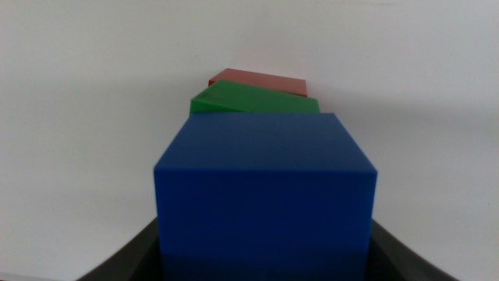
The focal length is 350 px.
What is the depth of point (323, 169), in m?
0.083
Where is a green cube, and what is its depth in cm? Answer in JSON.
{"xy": [229, 97], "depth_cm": 15.1}
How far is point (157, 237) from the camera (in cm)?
9.5
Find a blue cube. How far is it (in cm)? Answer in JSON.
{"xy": [266, 175], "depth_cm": 8.2}
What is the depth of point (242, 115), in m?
0.131
